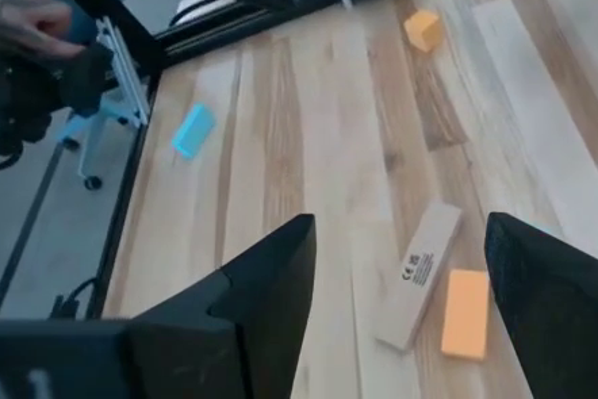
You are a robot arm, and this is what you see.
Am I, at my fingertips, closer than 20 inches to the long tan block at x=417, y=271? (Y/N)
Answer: Y
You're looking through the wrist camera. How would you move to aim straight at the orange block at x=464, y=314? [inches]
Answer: right 2.5 inches; down 6.4 inches
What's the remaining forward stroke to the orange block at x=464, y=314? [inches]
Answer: 6.4 inches
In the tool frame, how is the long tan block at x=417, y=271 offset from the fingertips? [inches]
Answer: right 1.3 inches; down 5.9 inches; forward 7.9 inches
